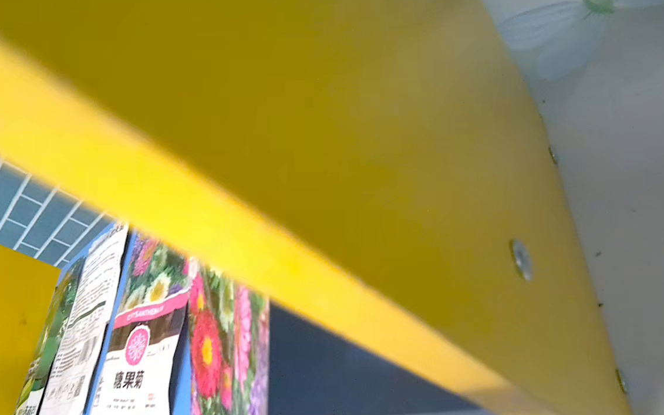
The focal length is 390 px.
Operator: At what distance from the camera does the point at column 526, row 299 appear, in millimetres? Number only.
Robot: 110
Operator: At what distance from the camera does the point at column 484, row 358 appear, in millimetres? Number only.
Robot: 72
Operator: From the camera, how far is the point at column 167, row 384, in millimetres? Number only.
Robot: 182
Operator: Camera distance of the point at column 559, row 41, in millimetres? Number only.
Robot: 327
Operator: Given the point at column 599, row 75 and the point at column 506, row 24, return the one farther from the camera.
Robot: point at column 506, row 24
Operator: The point at column 586, row 233: less than 600 mm from camera? Answer yes or no.
Robot: yes
